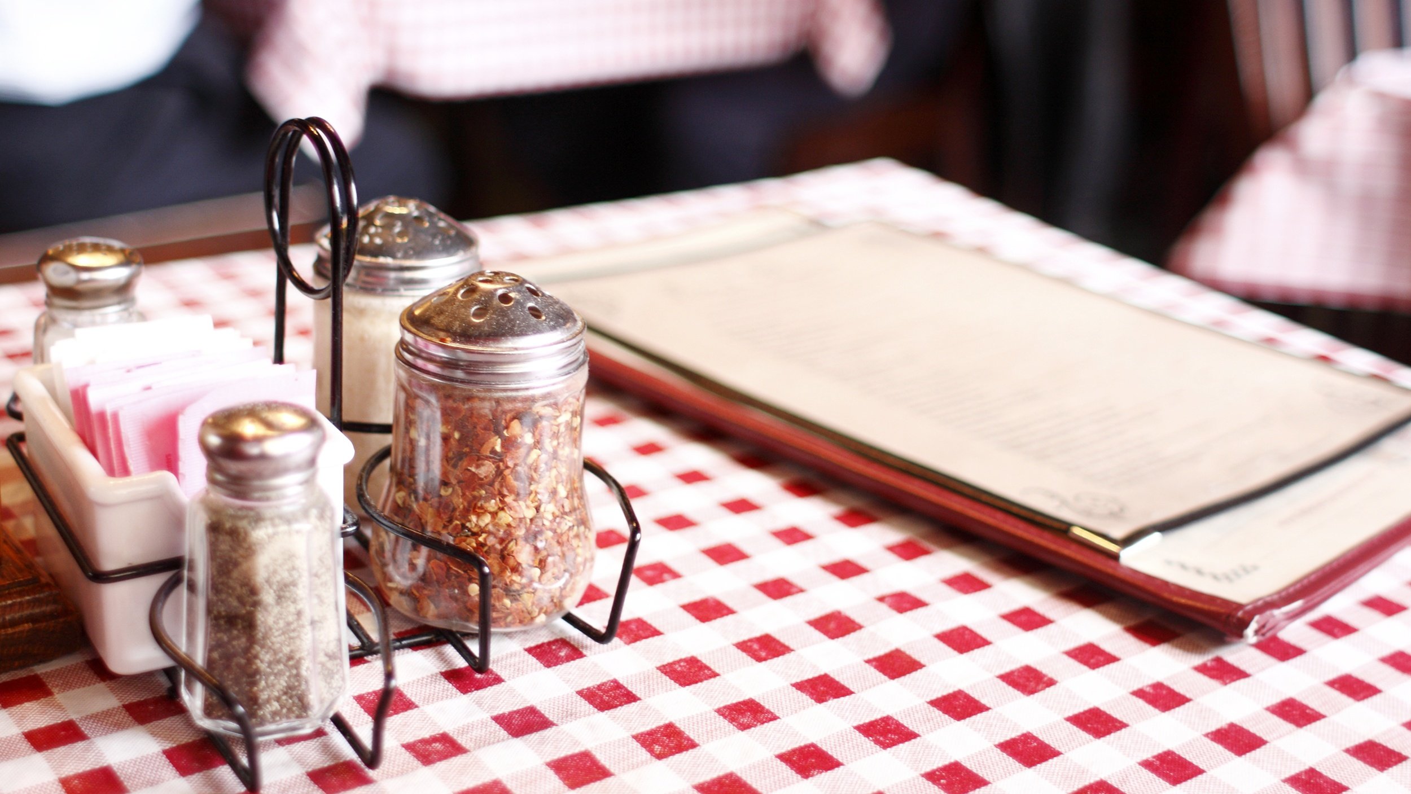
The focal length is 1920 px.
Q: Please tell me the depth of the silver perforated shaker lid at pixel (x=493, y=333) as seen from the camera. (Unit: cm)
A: 66.0 cm
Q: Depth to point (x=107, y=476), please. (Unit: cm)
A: 65.5 cm
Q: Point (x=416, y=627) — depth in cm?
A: 72.3 cm
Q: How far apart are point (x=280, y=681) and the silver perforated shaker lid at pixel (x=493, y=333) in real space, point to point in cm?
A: 13.7 cm
